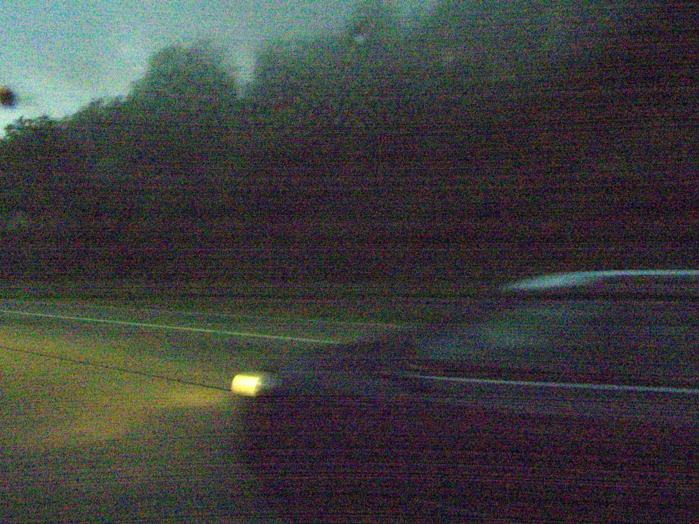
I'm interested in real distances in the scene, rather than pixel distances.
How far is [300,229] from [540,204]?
14553 millimetres

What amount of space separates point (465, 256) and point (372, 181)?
313 inches

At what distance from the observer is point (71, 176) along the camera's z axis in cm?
4746

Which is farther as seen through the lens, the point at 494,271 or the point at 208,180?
the point at 208,180

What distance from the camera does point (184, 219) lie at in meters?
34.3

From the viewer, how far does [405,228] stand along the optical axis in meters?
25.9

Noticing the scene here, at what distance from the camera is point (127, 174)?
38256 mm

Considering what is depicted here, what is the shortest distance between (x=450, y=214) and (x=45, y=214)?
43.7 m

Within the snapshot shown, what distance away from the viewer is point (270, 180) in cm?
3170

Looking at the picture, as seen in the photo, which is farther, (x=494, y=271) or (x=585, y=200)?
(x=494, y=271)

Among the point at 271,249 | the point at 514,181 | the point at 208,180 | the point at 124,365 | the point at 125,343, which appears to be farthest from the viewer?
the point at 208,180

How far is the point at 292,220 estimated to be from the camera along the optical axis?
29724mm

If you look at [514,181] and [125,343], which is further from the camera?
[514,181]

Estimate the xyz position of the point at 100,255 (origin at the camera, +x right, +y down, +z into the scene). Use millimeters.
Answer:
(-24841, -668, 41653)

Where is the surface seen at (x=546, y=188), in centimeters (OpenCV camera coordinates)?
(1043, -374, 2338)

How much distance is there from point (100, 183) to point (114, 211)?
3903 mm

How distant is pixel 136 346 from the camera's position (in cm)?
897

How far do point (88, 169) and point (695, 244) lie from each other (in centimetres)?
5401

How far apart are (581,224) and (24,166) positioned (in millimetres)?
65274

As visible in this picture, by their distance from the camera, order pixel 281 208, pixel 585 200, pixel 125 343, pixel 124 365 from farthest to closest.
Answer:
1. pixel 281 208
2. pixel 585 200
3. pixel 125 343
4. pixel 124 365

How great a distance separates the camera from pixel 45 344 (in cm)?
904

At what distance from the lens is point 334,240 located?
23203 millimetres

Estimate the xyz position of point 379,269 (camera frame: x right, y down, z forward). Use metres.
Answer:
(1.64, 0.42, 23.76)
